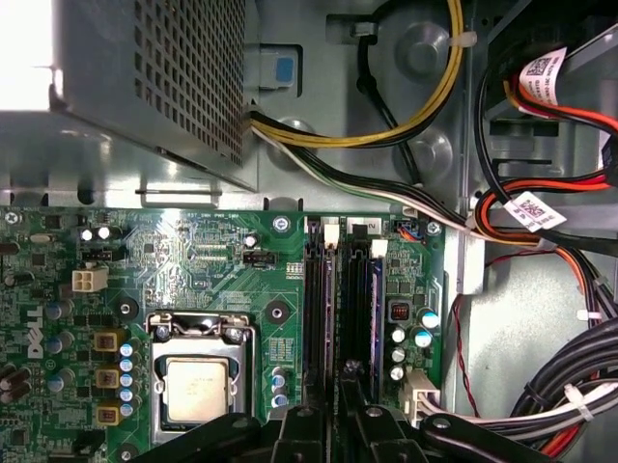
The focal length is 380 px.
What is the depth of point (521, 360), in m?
0.202
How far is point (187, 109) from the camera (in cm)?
9.0
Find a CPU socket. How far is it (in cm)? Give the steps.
Position in the image: (203, 352)
Edges: (152, 377), (255, 373)
Apparent size = sqrt((255 - 152)^2 + (377 - 373)^2) = 103 px
Physical size ≈ 4.9 cm
Depth = focal length * physical size / apparent size = 380 * 4.9 / 103 = 18.1 cm
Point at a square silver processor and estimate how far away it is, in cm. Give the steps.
Position in the image: (196, 381)
Edges: (165, 390), (227, 390)
Apparent size = 227 - 165 = 62 px
Physical size ≈ 3.0 cm
Depth = focal length * physical size / apparent size = 380 * 3.0 / 62 = 18.4 cm
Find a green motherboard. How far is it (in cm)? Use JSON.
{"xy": [99, 284], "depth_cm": 18.2}
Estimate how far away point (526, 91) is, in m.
0.130
